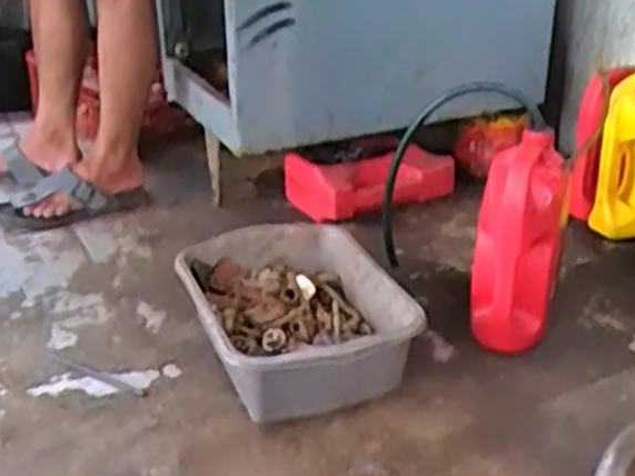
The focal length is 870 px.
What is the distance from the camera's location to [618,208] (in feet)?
4.37

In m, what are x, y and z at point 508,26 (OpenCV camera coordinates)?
(0.298, -0.330, 1.332)

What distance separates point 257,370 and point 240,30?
44.6 cm

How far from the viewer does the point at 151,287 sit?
4.233 feet

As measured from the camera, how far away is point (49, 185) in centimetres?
144.3

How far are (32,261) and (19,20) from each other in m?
0.55

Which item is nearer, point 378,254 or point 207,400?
point 207,400

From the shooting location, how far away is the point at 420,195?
1436 millimetres

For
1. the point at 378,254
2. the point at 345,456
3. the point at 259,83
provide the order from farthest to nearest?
the point at 378,254 → the point at 259,83 → the point at 345,456

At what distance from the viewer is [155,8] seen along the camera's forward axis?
1.27 m

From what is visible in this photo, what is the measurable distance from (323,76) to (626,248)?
0.55 metres

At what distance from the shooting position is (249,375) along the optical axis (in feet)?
3.27

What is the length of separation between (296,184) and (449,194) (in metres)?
0.26

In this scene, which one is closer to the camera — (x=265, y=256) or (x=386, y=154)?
(x=265, y=256)

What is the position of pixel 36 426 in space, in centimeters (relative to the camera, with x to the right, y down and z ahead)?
(-33.3, 22.3, 105.8)

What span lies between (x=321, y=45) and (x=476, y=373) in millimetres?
500

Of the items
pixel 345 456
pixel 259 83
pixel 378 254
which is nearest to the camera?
pixel 345 456

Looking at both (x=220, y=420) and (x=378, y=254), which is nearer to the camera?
(x=220, y=420)

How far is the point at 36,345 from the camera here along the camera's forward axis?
1.15 metres

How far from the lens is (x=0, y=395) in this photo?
109.7 cm

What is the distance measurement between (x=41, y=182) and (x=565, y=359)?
0.87 meters

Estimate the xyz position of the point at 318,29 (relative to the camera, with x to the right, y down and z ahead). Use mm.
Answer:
(1, -290, 1199)

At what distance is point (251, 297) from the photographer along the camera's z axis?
3.734ft
